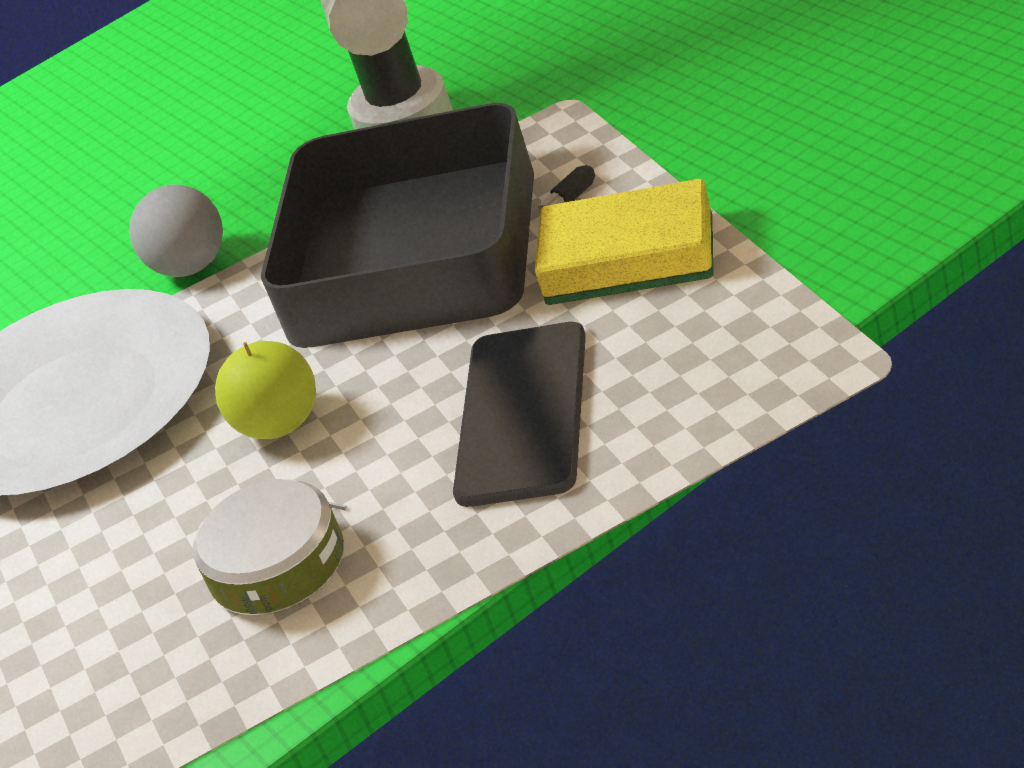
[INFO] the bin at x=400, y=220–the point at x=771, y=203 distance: 0.27 m
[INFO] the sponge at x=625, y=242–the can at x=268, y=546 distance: 0.32 m
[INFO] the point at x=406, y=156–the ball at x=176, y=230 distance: 0.18 m
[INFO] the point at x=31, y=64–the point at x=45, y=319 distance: 2.66 m
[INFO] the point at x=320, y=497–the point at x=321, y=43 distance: 0.62 m
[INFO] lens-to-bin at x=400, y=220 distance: 1.43 m
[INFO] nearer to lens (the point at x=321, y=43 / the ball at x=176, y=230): the ball at x=176, y=230
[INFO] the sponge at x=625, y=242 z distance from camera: 1.29 m
